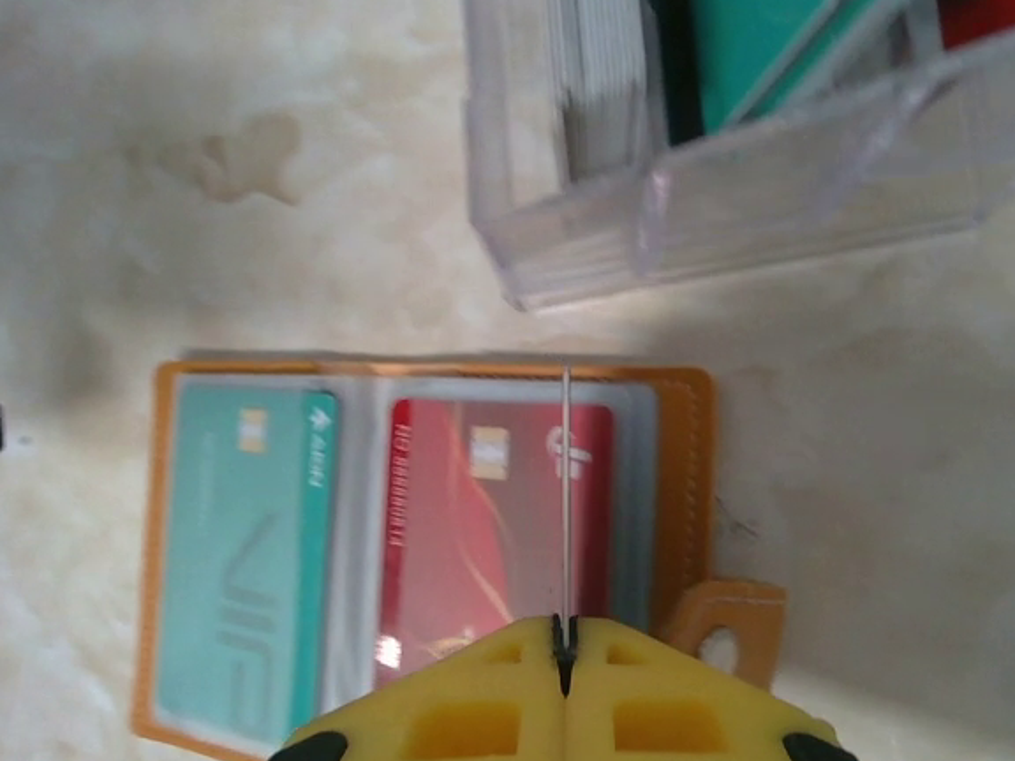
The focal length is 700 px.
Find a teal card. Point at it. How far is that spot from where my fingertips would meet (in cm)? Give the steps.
Where the fingertips would meet: at (568, 658), depth ≈ 9.3 cm
Teal card: at (249, 525), depth ≈ 17.3 cm
Forward = object depth − fingertip depth = 17.3 − 9.3 = 8.0 cm
Right of the fingertips ≈ -7.9 cm
Down from the fingertips ≈ -0.3 cm
Distance = √(forward² + right² + down²) = √(8.0² + (-7.9)² + (-0.3)²) = 11.2 cm
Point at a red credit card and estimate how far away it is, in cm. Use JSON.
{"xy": [476, 534], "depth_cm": 14.7}
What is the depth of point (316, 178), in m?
0.187
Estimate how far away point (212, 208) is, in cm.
20.2
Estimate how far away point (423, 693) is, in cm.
7.2
